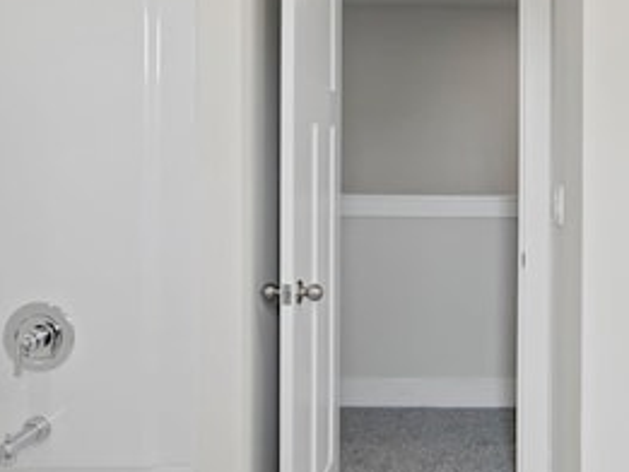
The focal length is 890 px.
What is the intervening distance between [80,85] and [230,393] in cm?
89

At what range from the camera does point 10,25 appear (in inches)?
94.7

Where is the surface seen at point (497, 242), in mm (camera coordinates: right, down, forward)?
(961, 33, 4622)

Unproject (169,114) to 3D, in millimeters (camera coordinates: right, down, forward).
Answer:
(-367, -321, 2392)

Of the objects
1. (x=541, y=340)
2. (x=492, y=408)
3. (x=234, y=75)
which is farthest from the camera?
(x=492, y=408)

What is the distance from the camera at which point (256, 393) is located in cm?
261

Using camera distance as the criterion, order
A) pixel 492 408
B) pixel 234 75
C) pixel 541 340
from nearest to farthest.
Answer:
pixel 234 75 → pixel 541 340 → pixel 492 408

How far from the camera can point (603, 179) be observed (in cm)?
247

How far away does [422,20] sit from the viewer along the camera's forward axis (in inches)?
191

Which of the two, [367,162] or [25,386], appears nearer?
[25,386]

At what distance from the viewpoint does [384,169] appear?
497 cm

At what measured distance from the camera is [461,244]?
15.2ft

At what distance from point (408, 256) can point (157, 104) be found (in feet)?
8.17

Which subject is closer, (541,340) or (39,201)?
(39,201)

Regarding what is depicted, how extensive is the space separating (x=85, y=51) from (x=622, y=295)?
161 centimetres

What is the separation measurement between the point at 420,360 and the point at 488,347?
13.9 inches

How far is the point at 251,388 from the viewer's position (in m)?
2.54

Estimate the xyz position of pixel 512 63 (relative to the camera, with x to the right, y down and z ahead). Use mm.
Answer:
(1106, -965, 4858)

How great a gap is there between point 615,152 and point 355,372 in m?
2.54

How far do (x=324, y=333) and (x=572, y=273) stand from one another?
831 mm

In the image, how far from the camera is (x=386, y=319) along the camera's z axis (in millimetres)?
4691

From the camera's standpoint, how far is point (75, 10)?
93.9 inches
